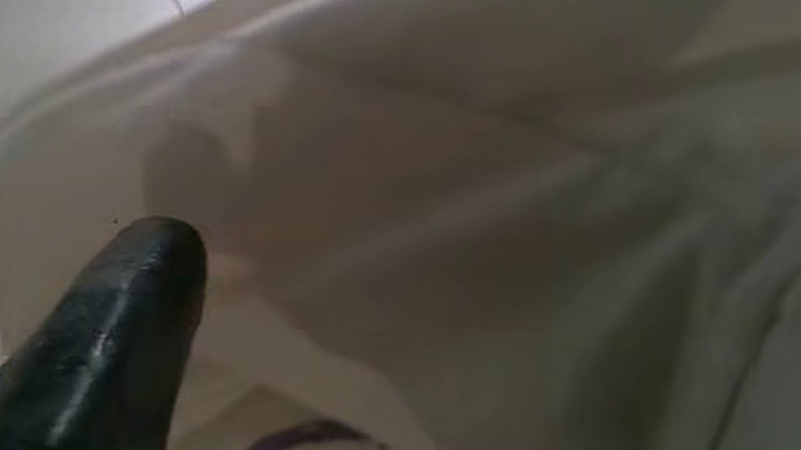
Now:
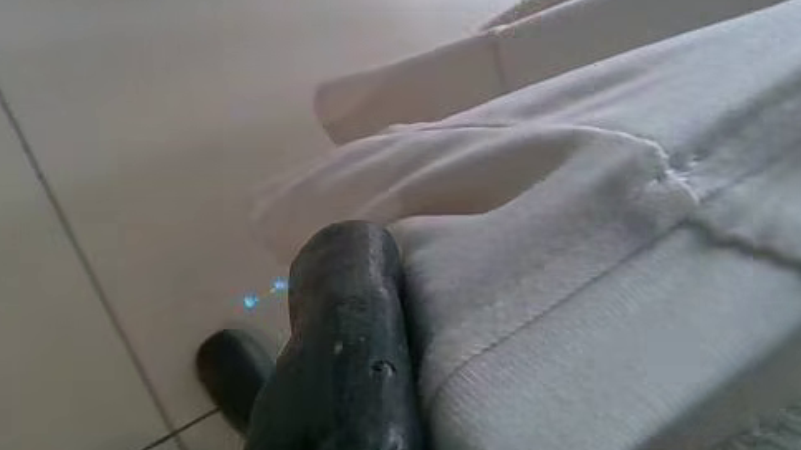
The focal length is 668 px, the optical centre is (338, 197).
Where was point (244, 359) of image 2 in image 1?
out of view
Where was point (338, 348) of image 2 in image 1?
on the gripper
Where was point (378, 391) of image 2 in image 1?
on the gripper
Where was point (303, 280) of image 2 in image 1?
on the gripper
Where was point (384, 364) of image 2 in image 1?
on the gripper
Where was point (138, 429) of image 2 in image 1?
out of view
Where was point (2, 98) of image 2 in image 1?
out of view
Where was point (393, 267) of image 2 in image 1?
on the gripper
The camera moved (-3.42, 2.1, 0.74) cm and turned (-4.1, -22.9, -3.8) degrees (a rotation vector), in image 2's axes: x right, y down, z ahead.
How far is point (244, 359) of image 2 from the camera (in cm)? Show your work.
Match in image 1: out of view, so can't triangulate
Estimated depth ≈ 66.6 cm
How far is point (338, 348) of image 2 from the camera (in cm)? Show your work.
Match in image 1: it moves with the camera, so can't triangulate
Estimated depth ≈ 6.3 cm
